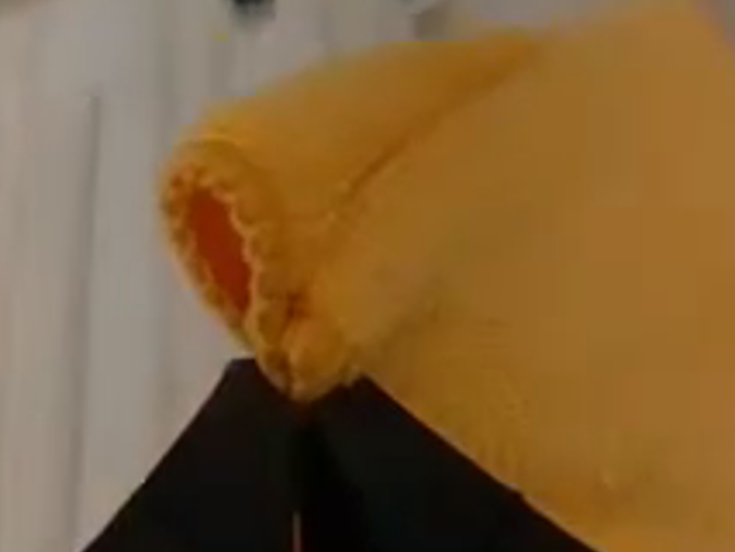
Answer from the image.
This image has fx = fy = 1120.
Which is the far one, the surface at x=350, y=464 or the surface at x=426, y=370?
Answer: The surface at x=426, y=370
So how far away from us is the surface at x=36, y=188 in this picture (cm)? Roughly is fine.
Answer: Around 37 centimeters
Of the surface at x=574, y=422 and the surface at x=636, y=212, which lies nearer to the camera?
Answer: The surface at x=574, y=422
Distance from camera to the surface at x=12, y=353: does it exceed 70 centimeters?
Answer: No
